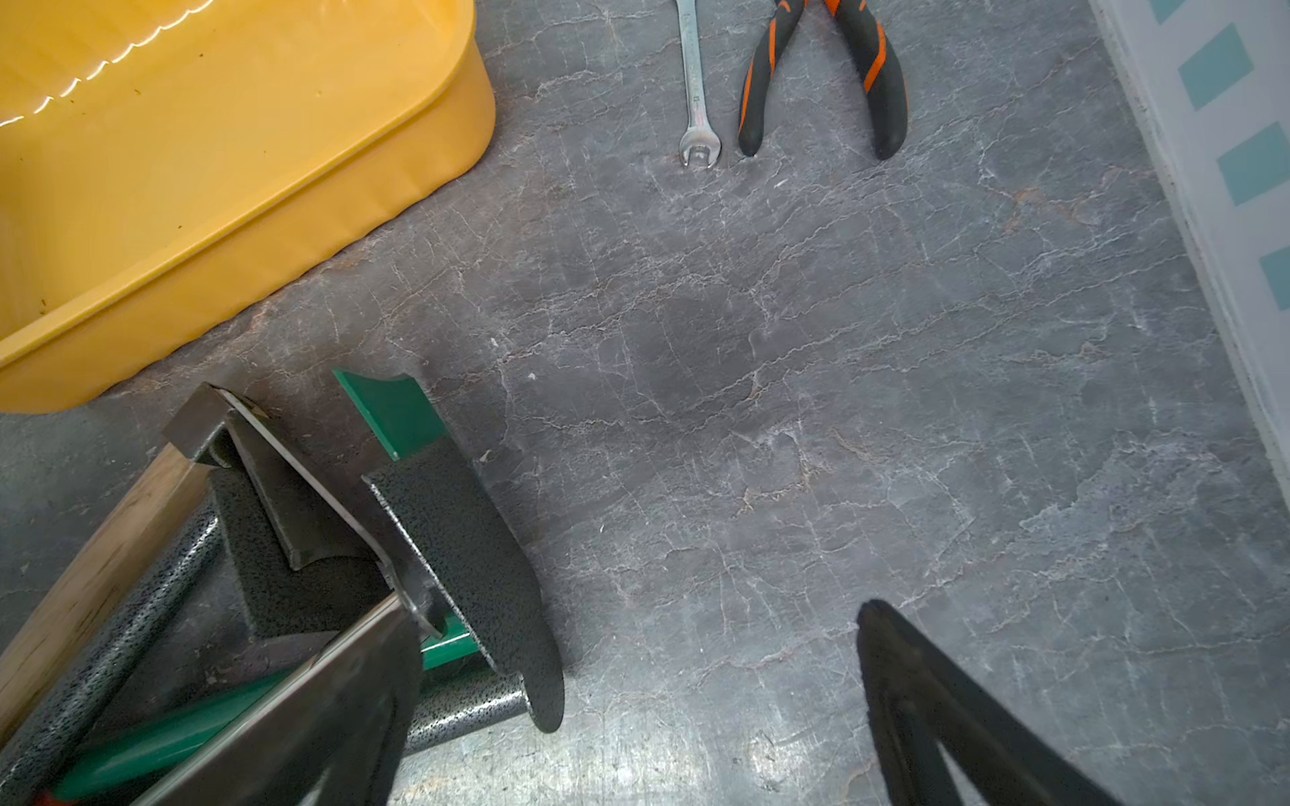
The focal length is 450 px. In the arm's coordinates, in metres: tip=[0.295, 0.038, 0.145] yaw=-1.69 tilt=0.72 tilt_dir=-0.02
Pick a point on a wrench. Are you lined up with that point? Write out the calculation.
Wrench: pixel (701, 138)
Where the gripper would land if lowered straight down: (661, 572)
Error right in the picture ≈ 0.026 m
Error up in the picture ≈ 0.227 m
Picture right, in the arm's axes = (cos(yaw), sin(yaw)) = (cos(-1.69), sin(-1.69)) = (-0.119, -0.993)
Picture up, in the arm's axes = (-sin(yaw), cos(yaw)) = (0.993, -0.119)
Move = error right · picture right + error up · picture up = 0.026 · (-0.119, -0.993) + 0.227 · (0.993, -0.119) = (0.222, -0.053) m
Target = tip + move = (0.295, 0.038) + (0.222, -0.053) = (0.517, -0.015) m
Distance to move = √(0.222² + (-0.053)²) = 0.228 m
Lined up (within 0.02 m)? 0.228 ≥ 0.02, so no
